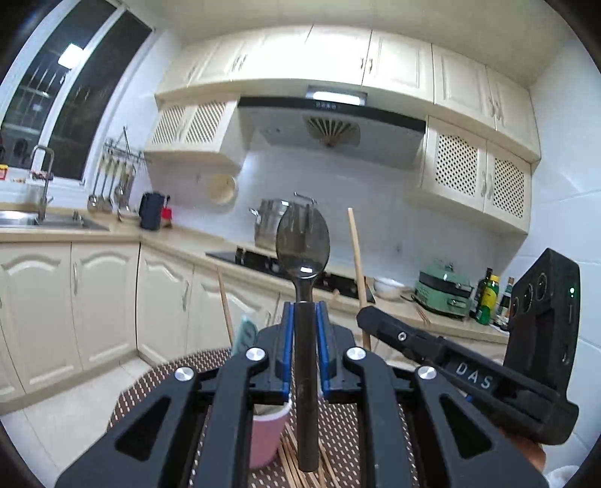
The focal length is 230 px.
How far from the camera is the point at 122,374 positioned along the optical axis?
0.843m

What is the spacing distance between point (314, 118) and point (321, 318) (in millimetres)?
1150

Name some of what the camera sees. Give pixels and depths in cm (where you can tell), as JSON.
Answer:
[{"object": "green appliance", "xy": [445, 289], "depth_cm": 82.7}, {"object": "pink cup", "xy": [266, 436], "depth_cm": 17.6}, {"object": "dark spoon", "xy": [302, 244], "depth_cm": 14.1}, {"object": "wooden chopstick", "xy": [356, 255]}, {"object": "brown dotted mat", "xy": [157, 379]}]

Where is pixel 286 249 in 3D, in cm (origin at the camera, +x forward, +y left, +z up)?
(14.0, 0.9, 0.2)

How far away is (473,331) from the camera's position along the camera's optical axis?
0.697 metres

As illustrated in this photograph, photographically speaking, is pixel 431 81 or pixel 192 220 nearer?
pixel 431 81

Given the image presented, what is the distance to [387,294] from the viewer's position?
926 mm

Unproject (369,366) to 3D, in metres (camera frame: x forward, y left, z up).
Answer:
(0.070, -0.023, -0.039)

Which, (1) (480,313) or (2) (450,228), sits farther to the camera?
(2) (450,228)

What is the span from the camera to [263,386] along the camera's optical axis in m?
0.066

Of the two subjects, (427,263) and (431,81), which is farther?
(427,263)

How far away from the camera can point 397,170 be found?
4.104 ft

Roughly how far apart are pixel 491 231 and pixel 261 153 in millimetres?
1606

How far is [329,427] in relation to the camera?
286 mm

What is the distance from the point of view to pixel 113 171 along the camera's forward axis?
1094 mm

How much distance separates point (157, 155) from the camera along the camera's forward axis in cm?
136.1

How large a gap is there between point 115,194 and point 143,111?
25.05 inches

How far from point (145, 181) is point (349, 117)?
4.986 feet
